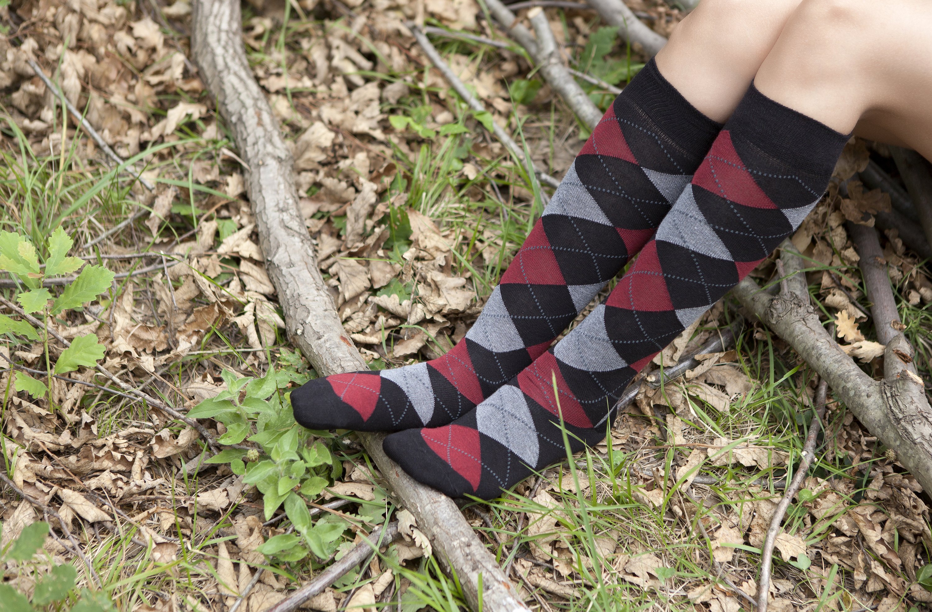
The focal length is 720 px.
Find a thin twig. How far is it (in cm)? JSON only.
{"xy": [788, 494], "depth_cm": 77.7}
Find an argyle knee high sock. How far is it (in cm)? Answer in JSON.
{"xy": [641, 306], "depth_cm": 74.7}
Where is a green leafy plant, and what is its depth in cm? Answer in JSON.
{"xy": [277, 457], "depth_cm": 71.5}
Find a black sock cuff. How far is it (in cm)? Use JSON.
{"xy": [787, 133], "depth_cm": 65.8}
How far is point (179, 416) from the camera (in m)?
0.795
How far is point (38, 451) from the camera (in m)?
0.771
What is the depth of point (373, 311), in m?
0.948
